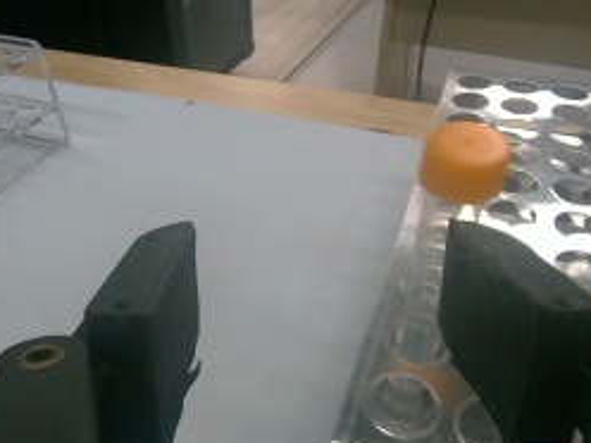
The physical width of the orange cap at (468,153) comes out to 19 mm.
